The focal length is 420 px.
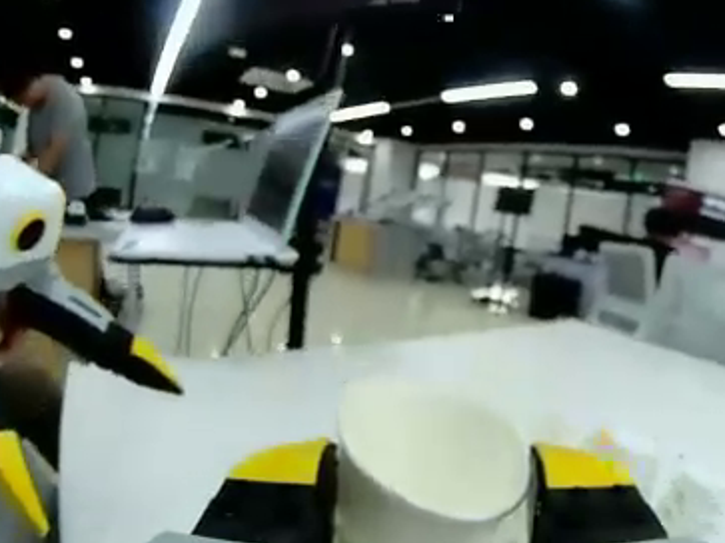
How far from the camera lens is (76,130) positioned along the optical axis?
173.1 cm

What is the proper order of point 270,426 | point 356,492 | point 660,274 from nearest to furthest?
point 356,492 → point 270,426 → point 660,274

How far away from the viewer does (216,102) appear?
5.71 metres

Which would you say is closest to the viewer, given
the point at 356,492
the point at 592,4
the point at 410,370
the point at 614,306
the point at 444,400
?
the point at 356,492

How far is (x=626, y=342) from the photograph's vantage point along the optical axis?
92.3 centimetres

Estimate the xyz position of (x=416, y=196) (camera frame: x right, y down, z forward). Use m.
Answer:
(0.706, -0.993, 5.527)

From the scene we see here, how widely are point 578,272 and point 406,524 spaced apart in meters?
4.56

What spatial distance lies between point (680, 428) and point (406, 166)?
551.0 cm

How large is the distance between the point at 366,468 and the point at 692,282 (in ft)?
3.92

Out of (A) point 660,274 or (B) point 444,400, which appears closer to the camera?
(B) point 444,400

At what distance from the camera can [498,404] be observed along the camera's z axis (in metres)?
0.54

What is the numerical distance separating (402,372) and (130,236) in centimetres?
47.9

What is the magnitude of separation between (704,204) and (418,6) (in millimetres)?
2821

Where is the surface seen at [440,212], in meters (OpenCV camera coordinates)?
(1.010, -0.770, 5.427)

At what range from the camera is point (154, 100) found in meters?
5.30

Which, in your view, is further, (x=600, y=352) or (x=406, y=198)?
(x=406, y=198)

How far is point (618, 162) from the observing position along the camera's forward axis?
4.60m

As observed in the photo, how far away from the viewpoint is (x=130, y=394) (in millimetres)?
421

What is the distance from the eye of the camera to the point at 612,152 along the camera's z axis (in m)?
4.64

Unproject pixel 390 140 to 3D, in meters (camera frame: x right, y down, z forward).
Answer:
(0.362, -1.821, 5.710)

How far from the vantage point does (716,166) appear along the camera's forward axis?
11.730 feet

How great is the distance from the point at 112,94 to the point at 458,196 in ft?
17.22

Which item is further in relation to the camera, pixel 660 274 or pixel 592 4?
pixel 592 4
